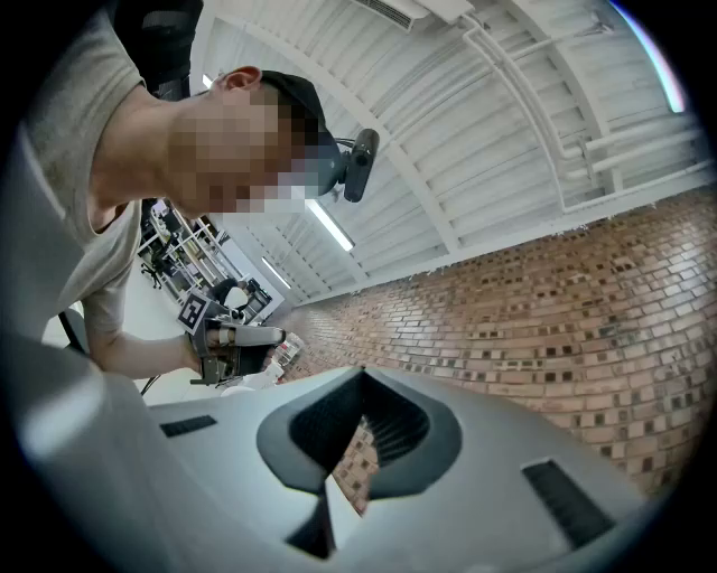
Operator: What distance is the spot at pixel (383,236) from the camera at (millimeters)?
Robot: 2272mm
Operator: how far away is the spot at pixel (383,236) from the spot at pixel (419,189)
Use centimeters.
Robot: 85.7cm
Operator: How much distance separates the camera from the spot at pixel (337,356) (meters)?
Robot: 1.580m
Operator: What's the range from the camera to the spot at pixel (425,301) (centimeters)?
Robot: 136.7cm
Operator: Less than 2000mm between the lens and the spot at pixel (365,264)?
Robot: No
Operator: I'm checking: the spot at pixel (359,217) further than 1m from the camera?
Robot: Yes
